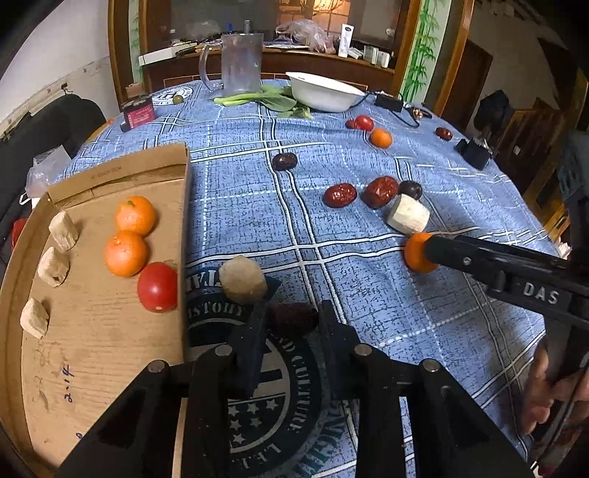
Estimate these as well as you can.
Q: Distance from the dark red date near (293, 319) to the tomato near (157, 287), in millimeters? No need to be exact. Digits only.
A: 78
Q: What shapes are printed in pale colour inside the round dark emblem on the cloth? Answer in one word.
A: Stars
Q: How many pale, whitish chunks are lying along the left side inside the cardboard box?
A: Three chunks
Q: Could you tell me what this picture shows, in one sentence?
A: A black gripper reaches over a table with a blue cloth, where fruit and other foods are scattered beside an open cardboard box, with a jug and a white bowl further back.
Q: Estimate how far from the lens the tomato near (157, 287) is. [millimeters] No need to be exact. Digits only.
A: 110
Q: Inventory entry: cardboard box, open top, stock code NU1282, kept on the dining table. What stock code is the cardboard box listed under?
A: NU1282
